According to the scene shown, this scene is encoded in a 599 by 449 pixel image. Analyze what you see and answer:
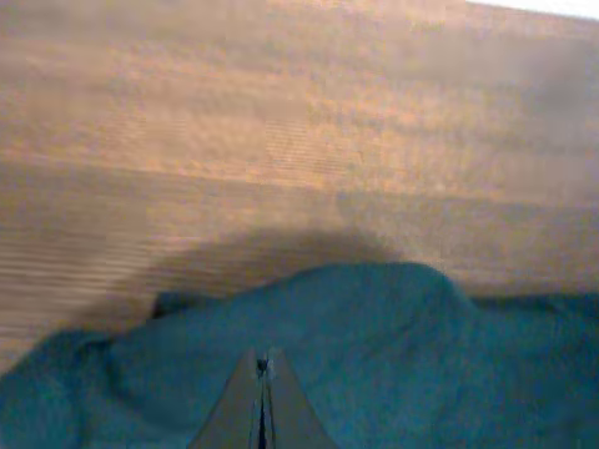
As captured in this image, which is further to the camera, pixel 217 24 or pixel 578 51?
pixel 578 51

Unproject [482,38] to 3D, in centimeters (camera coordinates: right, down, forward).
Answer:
(11.5, -11.8, 26.4)

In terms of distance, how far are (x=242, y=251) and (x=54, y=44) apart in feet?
0.47

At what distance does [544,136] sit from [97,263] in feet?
0.83

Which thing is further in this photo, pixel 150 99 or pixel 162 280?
pixel 150 99

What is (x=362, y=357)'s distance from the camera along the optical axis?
0.577ft

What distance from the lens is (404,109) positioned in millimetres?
231

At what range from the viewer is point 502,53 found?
0.26 m

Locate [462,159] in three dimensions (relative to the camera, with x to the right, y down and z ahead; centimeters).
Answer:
(8.8, -3.6, 22.8)

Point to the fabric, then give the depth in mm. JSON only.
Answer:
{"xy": [403, 362], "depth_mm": 179}

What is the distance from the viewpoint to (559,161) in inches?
9.55

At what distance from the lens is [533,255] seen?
217 mm

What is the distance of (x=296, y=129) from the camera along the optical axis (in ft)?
0.69

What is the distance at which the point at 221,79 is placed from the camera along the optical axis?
0.692 ft

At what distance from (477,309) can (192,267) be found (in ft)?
0.43

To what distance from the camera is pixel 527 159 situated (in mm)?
238

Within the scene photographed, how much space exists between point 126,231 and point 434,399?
0.15 metres

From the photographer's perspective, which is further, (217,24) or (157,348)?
(217,24)
